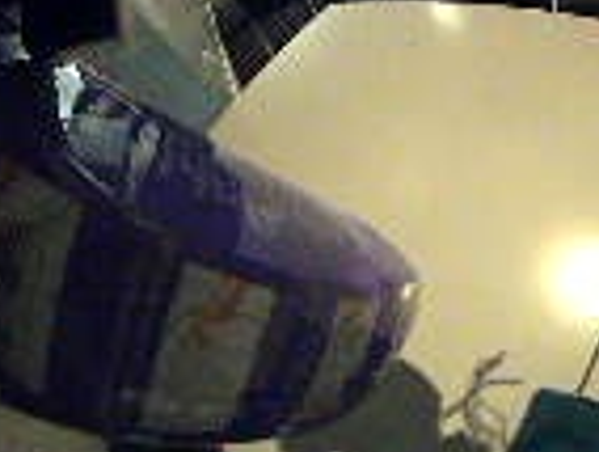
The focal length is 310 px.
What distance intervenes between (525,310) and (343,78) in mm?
533

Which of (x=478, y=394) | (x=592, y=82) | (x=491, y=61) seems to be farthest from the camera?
(x=491, y=61)

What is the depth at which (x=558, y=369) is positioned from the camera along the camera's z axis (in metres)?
0.192

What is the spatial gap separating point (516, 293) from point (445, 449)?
164 millimetres

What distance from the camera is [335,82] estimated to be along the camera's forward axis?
1.977 ft

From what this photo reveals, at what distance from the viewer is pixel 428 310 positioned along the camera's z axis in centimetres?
29.9

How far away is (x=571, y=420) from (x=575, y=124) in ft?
1.085

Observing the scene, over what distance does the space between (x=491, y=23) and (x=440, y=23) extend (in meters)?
0.109

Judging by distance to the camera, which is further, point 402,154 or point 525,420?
point 402,154

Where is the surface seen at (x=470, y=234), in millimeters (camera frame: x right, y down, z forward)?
(177, 11, 301)

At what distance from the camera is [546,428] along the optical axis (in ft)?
0.535

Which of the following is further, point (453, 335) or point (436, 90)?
point (436, 90)

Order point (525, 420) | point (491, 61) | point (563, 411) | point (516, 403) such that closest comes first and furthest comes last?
point (563, 411) < point (525, 420) < point (516, 403) < point (491, 61)

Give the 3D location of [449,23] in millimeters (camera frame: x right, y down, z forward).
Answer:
(256, -400, 495)

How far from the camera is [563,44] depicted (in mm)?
318

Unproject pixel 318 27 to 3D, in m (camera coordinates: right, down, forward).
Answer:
(0.013, -0.542, 0.807)

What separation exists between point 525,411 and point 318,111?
1.836 feet

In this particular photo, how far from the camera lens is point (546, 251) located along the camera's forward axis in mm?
239

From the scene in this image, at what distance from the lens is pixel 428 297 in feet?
1.000

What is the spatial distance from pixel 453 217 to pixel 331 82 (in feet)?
1.367

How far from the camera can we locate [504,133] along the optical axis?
0.324m

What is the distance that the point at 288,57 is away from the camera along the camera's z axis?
798 millimetres

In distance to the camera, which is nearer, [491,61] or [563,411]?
[563,411]
